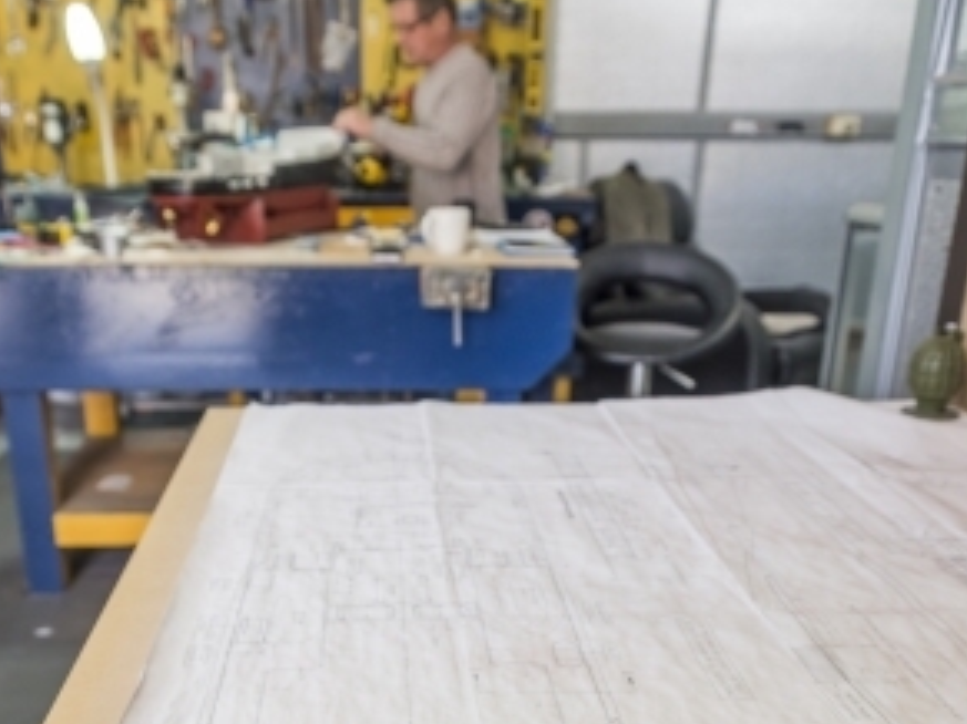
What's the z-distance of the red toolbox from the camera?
3.56 metres.
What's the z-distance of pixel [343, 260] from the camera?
3.43 metres.
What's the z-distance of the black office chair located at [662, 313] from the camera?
4.54 metres.
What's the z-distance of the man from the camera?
3.95 metres.
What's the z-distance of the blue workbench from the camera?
3.45 metres.
